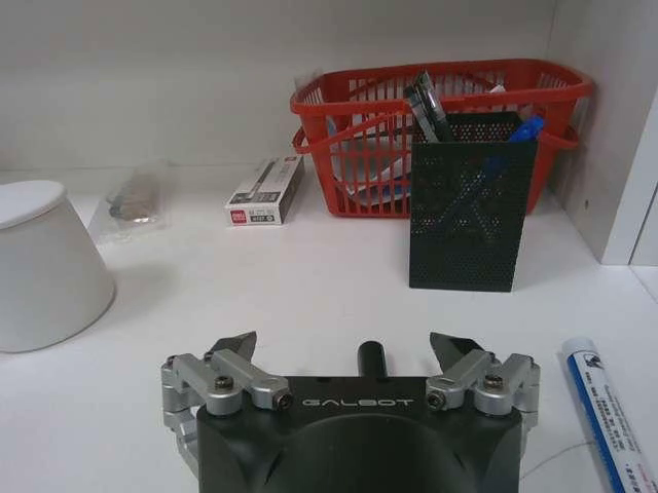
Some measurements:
[INFO] Euclidean distance the red plastic basket @ (475,102) to the blue-and-white pen @ (607,411): 22.0 cm
[INFO] the red plastic basket @ (475,102) compared to the blue-and-white pen @ (607,411), nearer: The blue-and-white pen
[INFO] the point at (396,161) compared to the point at (511,203), nearer: The point at (511,203)
[INFO] the point at (396,161) / the point at (500,406) distance: 26.6 cm
